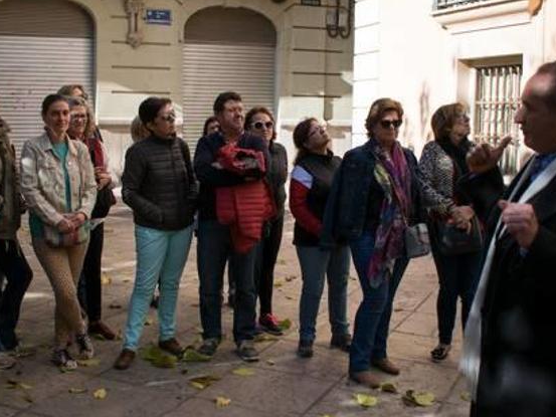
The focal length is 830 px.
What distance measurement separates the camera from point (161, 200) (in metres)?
5.60

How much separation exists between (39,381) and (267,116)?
2.52 m

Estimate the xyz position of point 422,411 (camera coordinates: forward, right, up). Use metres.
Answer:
(4.94, 0.85, -1.20)

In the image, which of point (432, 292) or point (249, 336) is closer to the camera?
point (249, 336)

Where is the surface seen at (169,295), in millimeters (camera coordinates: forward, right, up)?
(5865, -767, -618)

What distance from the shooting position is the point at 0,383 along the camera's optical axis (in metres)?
5.25

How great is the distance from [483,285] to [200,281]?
3328mm

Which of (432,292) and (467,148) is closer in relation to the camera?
(467,148)

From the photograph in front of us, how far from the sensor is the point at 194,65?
18231mm

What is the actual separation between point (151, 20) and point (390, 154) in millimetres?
12860

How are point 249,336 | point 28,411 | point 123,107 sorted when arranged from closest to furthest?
point 28,411 < point 249,336 < point 123,107

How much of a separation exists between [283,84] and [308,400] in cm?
1440

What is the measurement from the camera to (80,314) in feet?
18.6

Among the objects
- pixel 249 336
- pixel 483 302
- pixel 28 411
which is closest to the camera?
pixel 483 302

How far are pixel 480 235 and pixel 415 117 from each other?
5974 millimetres

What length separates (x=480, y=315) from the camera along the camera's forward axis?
9.44ft

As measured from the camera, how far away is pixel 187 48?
18.1 metres

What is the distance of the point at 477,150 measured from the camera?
3.34 meters

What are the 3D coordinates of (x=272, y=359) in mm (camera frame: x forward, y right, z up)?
(5915, -36, -1071)

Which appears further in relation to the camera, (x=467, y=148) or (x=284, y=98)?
(x=284, y=98)

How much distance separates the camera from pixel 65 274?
17.9 ft

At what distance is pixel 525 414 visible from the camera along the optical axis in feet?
8.72

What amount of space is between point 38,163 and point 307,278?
202cm
